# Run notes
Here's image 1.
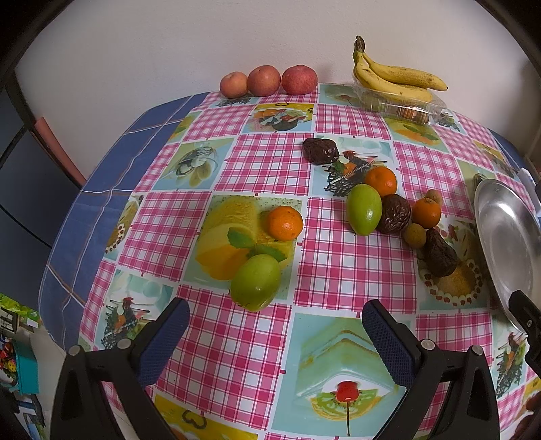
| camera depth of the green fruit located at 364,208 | 18 cm |
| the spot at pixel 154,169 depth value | 31 cm |
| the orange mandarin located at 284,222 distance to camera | 19 cm |
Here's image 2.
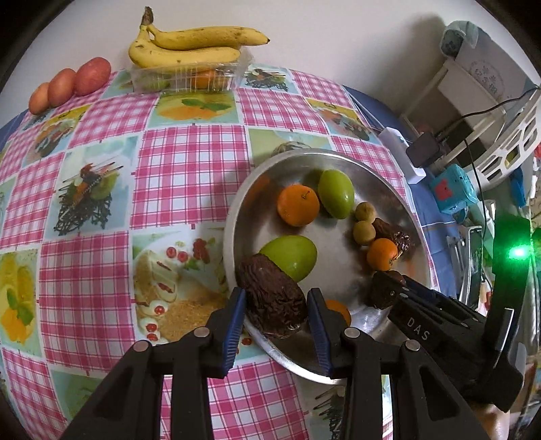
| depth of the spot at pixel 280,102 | 27 cm |
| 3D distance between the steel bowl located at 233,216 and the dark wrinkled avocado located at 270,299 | 7 cm |
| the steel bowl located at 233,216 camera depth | 15 cm |
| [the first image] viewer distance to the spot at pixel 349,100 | 34 cm |
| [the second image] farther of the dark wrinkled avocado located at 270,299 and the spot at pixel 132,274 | The spot at pixel 132,274 |
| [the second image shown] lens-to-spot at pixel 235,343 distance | 8 cm |
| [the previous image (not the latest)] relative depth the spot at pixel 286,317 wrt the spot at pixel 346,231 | -3 cm |
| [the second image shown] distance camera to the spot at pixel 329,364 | 6 cm |
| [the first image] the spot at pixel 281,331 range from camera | 17 cm |
